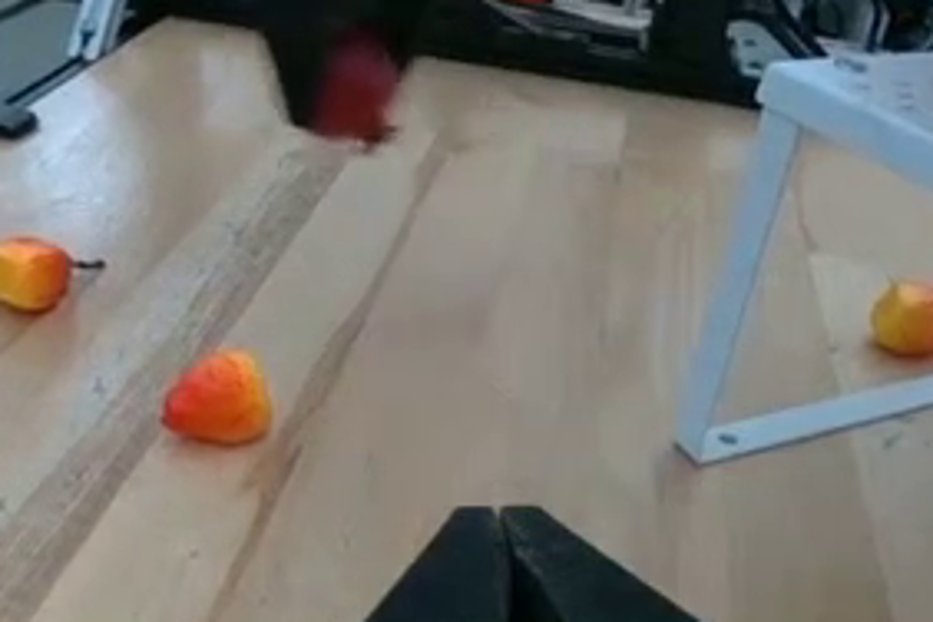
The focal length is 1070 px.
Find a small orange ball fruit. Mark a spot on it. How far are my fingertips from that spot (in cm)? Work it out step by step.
Where the fingertips would meet: pixel (492, 553), depth ≈ 10.9 cm
Small orange ball fruit: pixel (220, 405), depth ≈ 34.7 cm
Ahead = object depth - fingertip depth = 34.7 - 10.9 = 23.8 cm
Right of the fingertips ≈ -6.5 cm
Down from the fingertips ≈ -0.7 cm
Straight-line distance = √(ahead² + right² + down²) = √(23.8² + (-6.5)² + (-0.7)²) = 24.7 cm
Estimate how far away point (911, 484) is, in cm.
36.9
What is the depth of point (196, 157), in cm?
55.5
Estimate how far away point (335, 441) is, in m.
0.361
